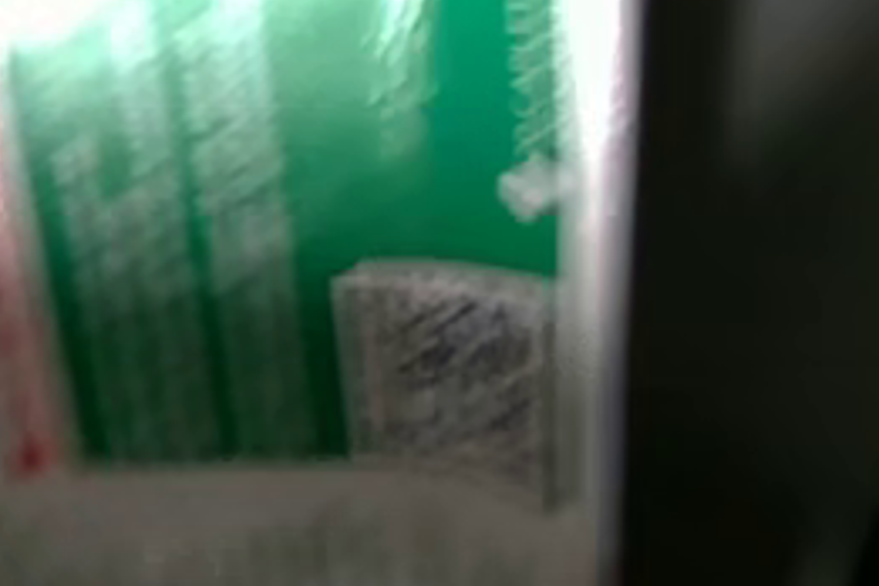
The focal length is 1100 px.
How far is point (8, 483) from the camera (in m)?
0.072
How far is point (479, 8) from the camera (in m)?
0.057
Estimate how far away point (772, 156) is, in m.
0.081
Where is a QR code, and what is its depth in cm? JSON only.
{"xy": [442, 324], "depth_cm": 6.4}
